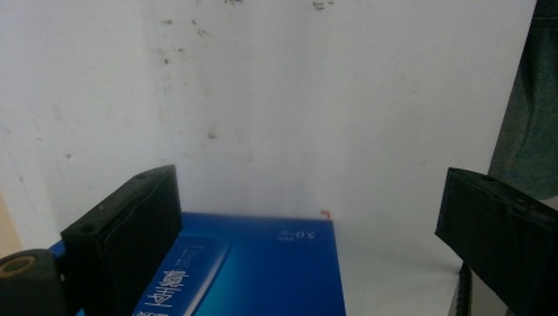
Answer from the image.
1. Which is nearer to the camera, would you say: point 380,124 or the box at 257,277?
The box at 257,277, it seems.
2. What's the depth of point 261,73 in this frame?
Somewhere near 247 mm.
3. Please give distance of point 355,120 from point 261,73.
93 mm or so.
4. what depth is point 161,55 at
It's about 249 mm away.
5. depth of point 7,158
The depth is 298 mm.
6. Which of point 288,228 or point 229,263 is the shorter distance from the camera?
Point 229,263 is in front.
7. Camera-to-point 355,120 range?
It's 255 mm away.
